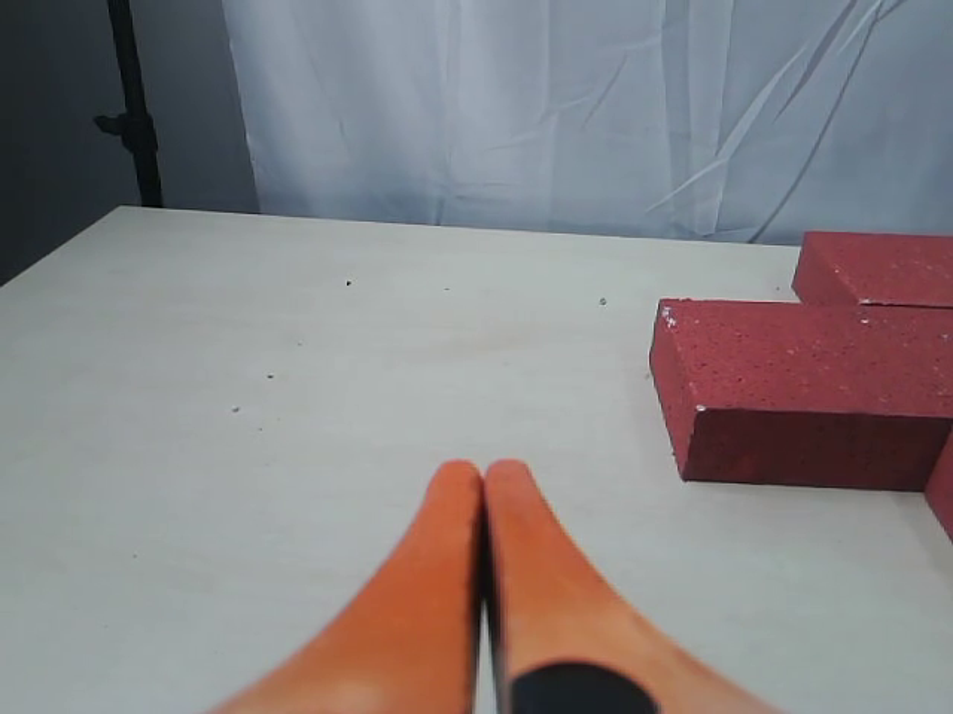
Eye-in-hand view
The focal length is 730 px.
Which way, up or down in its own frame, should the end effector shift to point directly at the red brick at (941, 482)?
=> Down.
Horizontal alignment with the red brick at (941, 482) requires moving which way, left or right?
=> Right.
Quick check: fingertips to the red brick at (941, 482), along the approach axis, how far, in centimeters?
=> Approximately 22.5cm.
